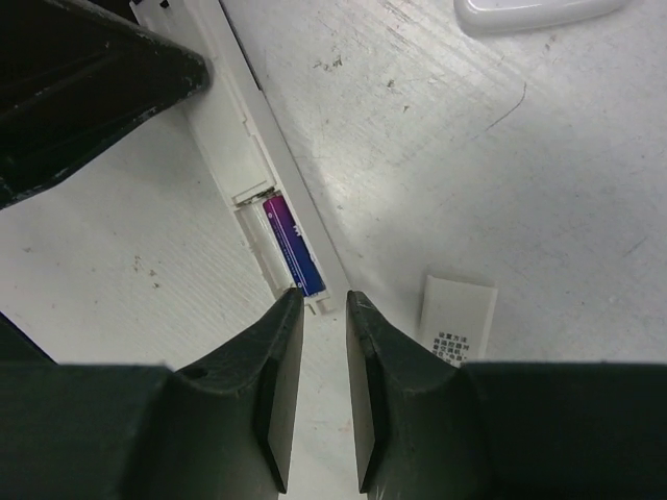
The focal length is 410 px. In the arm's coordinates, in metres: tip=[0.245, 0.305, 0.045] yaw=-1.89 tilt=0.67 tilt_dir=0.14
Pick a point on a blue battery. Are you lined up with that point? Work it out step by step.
Blue battery: pixel (306, 276)
Going straight down, the gripper lands at: (354, 266)
Error right in the picture ~ -0.015 m
Error up in the picture ~ 0.000 m
Picture right, in the arm's axes = (cos(yaw), sin(yaw)) = (cos(-1.89), sin(-1.89)) = (-0.314, -0.949)
Picture up, in the arm's axes = (-sin(yaw), cos(yaw)) = (0.949, -0.314)
Move = error right * picture right + error up * picture up = -0.015 * (-0.314, -0.949) + 0.000 * (0.949, -0.314) = (0.005, 0.014) m
Goal = tip + move = (0.245, 0.305) + (0.005, 0.014) = (0.250, 0.319) m
Distance to move = sqrt(0.005**2 + 0.014**2) = 0.015 m
Lined up (within 0.02 m)? 0.015 < 0.02, so yes
